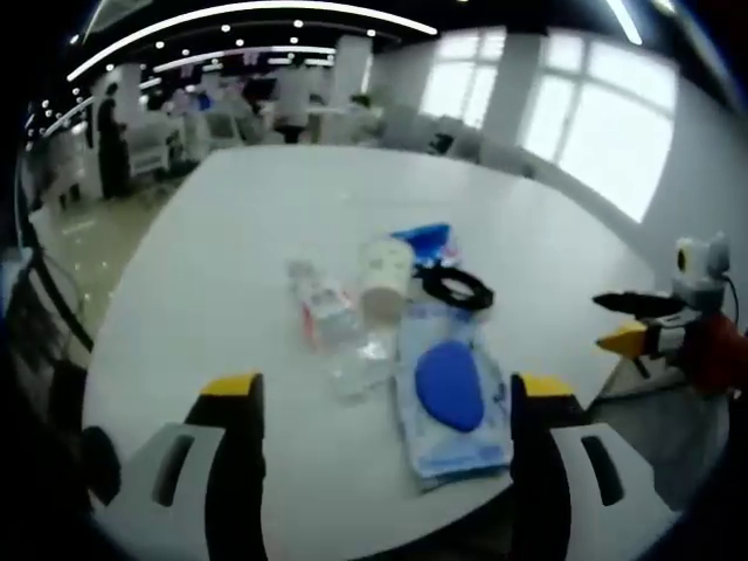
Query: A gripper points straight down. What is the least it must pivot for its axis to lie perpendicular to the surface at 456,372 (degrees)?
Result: 2 deg
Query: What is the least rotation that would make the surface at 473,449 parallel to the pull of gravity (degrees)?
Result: 74 deg
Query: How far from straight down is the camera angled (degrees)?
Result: 49 deg
